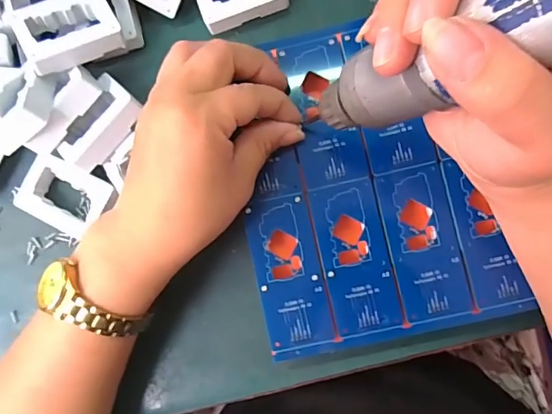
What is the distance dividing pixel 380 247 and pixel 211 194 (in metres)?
0.105

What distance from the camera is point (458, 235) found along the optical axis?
26.8cm

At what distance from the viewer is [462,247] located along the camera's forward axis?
267 millimetres

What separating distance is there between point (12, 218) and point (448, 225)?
0.283 m

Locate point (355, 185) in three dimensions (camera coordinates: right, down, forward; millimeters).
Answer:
(48, -12, 277)

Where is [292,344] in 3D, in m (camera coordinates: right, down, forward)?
(0.011, 0.081, 0.275)

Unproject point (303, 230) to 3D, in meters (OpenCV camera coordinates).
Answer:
(0.018, 0.015, 0.279)

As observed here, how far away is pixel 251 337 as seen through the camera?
296mm

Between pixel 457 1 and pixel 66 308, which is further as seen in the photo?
pixel 66 308

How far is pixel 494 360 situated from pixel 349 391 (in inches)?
6.66

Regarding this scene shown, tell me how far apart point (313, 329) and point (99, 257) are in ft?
0.408

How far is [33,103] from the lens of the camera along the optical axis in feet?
0.907

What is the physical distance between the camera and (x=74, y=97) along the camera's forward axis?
11.33 inches

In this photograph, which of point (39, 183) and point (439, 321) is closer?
point (439, 321)

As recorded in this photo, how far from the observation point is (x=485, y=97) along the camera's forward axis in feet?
0.423

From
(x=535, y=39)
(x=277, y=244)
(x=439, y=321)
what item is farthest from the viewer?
(x=277, y=244)

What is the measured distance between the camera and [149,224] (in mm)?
241

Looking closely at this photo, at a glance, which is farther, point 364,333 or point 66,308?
point 364,333

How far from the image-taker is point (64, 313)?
0.795 ft

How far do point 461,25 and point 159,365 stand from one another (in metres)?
0.266

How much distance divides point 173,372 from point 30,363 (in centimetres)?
8.5

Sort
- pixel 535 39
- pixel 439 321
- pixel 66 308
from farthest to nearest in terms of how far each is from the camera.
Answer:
pixel 439 321, pixel 66 308, pixel 535 39

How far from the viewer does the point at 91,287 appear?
9.56 inches
